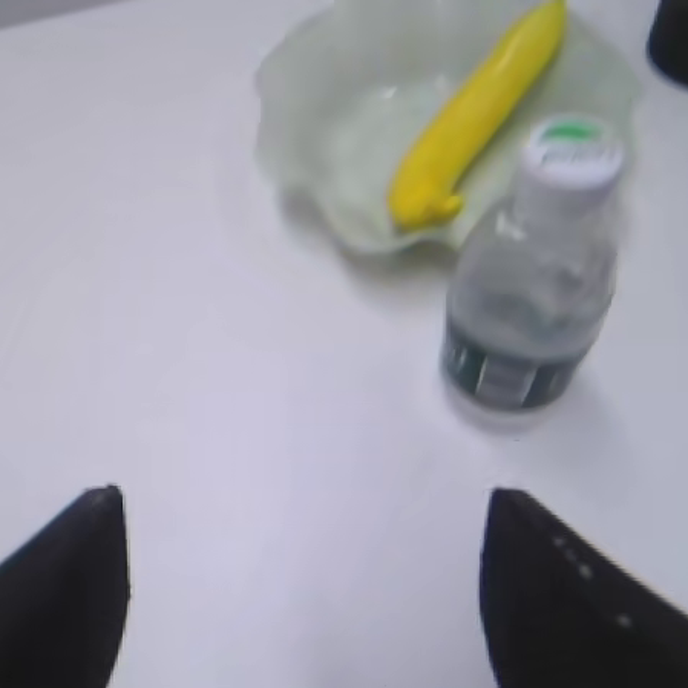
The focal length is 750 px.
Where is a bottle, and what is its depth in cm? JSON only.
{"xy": [535, 276], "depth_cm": 26.2}
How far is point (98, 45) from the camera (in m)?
0.54
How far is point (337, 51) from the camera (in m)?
0.46
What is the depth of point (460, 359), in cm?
31.8
